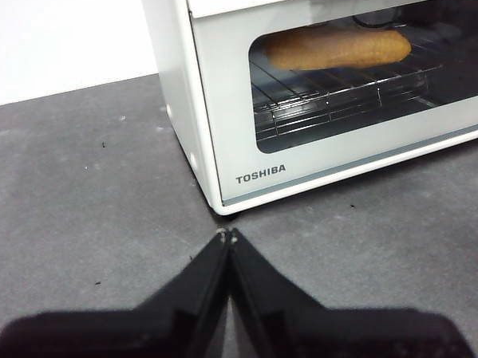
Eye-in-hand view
Please give the horizontal and the vertical move that line up the jaws with the corn.
=> right by 83 millimetres; up by 59 millimetres
If the end effector travels 400 millimetres straight along where it's pointed, does it stop short of the corn? True or false?
=> false
